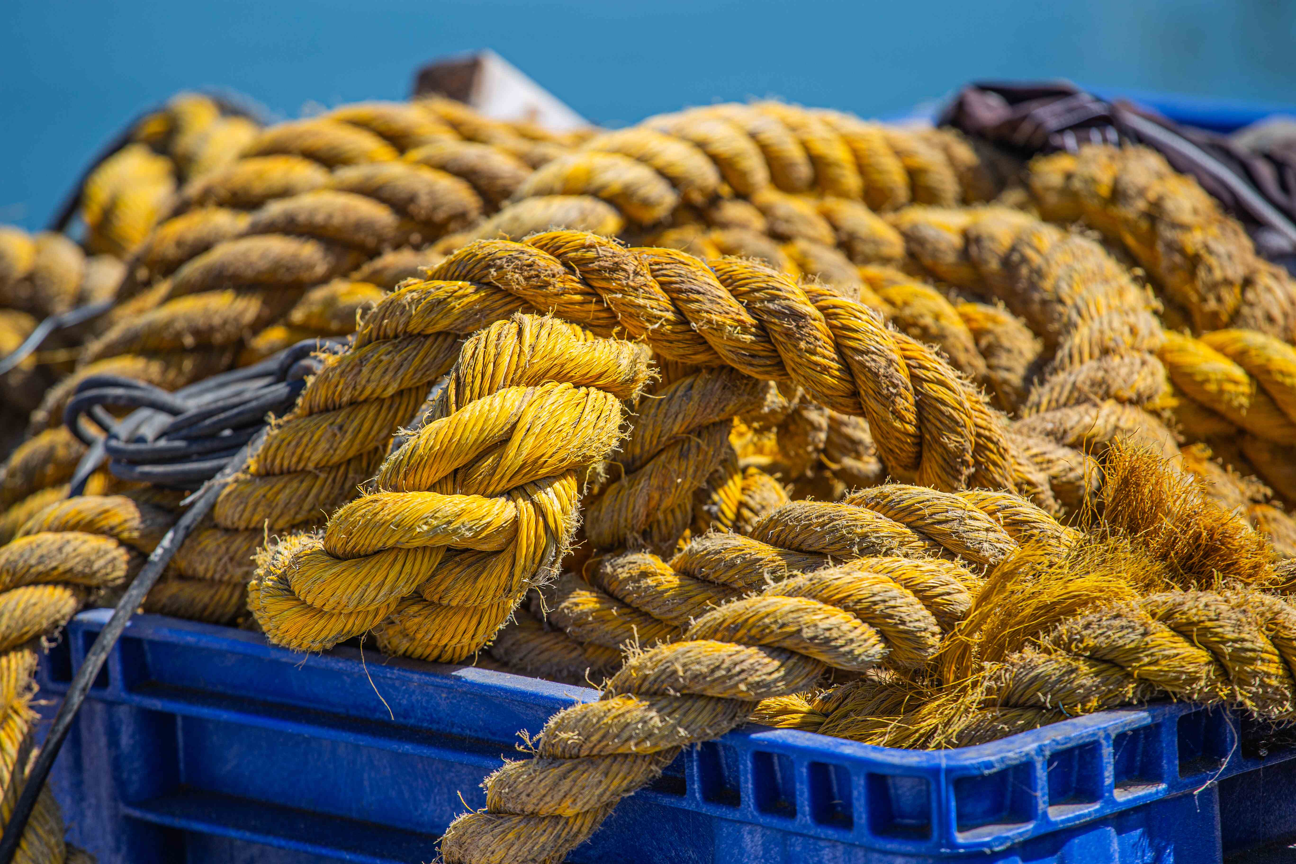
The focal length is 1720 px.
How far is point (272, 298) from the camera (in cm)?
117.5
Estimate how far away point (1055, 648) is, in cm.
78.8
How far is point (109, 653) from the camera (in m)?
0.919
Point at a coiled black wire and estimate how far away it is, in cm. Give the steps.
Position in the image: (186, 417)
Edges: (77, 466), (344, 347)
Size in the image = √((344 - 77)² + (466 - 347)²) = 292 px
Actual size ≈ 17.0 cm
Depth = focal length × actual size / size in the image = 1720 × 17.0 / 292 = 100.1 cm
